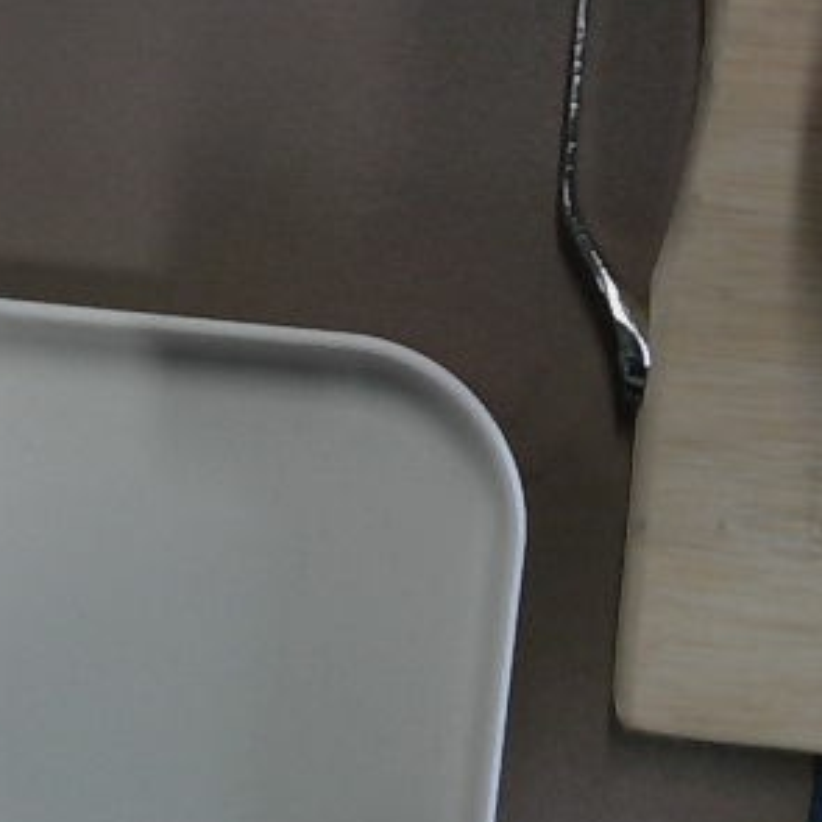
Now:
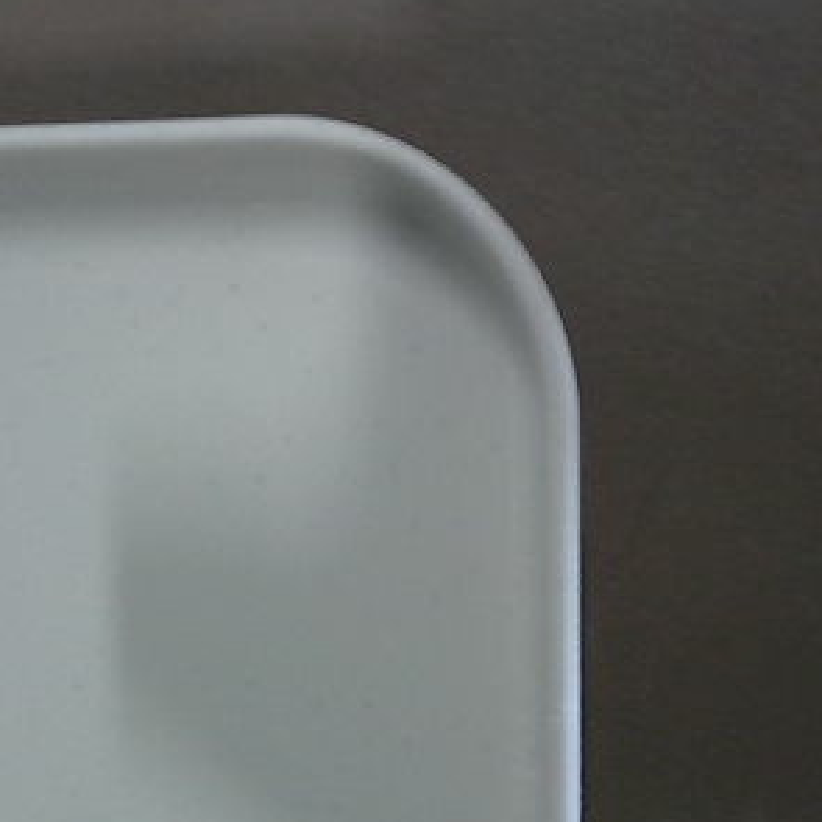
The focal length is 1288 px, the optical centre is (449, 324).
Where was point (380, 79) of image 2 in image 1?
[202, 202]
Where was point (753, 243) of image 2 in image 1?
[456, 351]
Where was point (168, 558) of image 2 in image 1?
[14, 537]
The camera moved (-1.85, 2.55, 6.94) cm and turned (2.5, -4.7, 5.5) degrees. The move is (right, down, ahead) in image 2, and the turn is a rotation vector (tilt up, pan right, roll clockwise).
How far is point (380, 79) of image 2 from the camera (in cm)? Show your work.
Same point in image 1: (202, 202)
Lens distortion: small
With the camera's turn undone = (202, 202) rotated by (-2.5, 4.7, -5.5) degrees = (303, 278)
Shift in y = 278 - 79 = 199 px
Pixels from centre = 278 - 324 = -46 px
Depth = (focal length × move down - pixels from centre × move ahead) / shift = (1288 × 2.55 - (-46) × 6.94) / 199 = (3284.4 - (-319.24)) / 199 = 3603.64 / 199 = 18.1 cm
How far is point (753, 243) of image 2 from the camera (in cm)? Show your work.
Same point in image 1: (456, 351)
Lens distortion: small
With the camera's turn undone = (456, 351) rotated by (-2.5, 4.7, -5.5) degrees = (567, 402)
Shift in x = 567 - 753 = -186 px
Pixels from centre = 567 - 449 = 118 px
Depth = (focal length × move right - pixels from centre × move ahead) / shift = (1288 × (-1.85) - 118 × 6.94) / (-186) = (-2382.8 - 818.92) / (-186) = -3201.72 / (-186) = 17.2 cm
